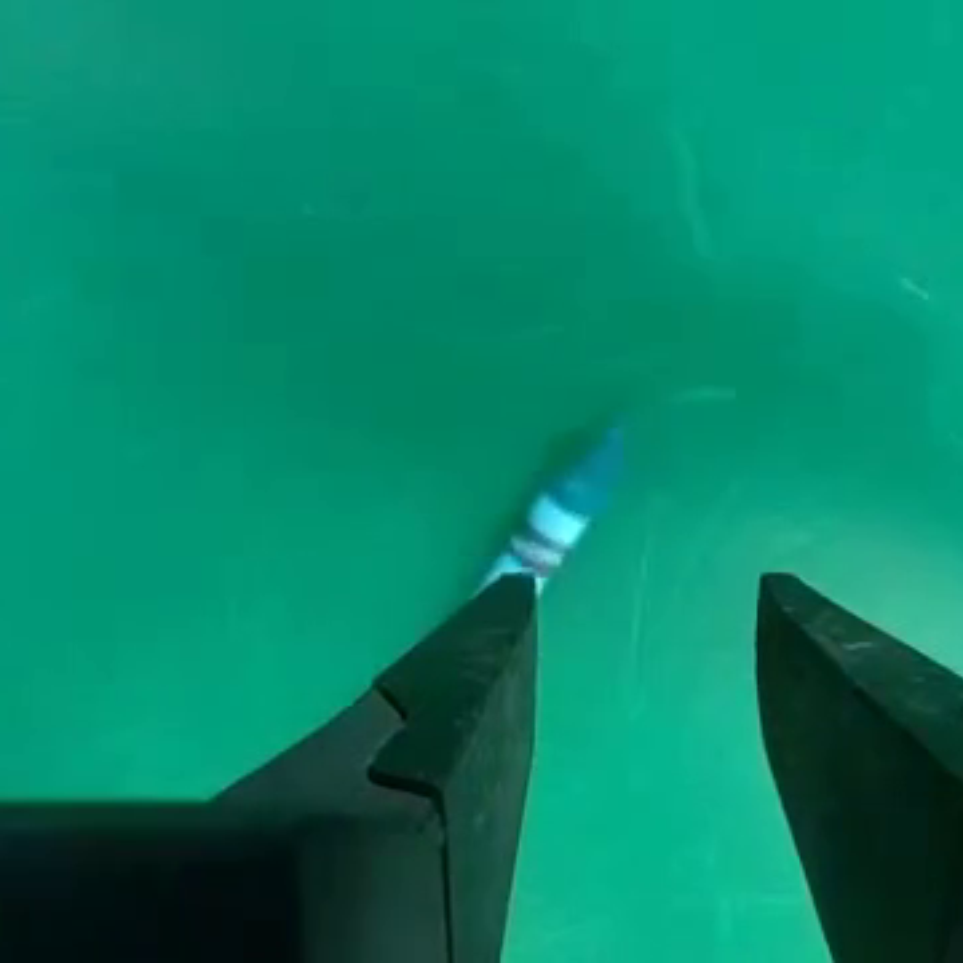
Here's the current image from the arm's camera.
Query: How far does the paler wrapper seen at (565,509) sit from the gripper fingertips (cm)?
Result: 3.3 cm
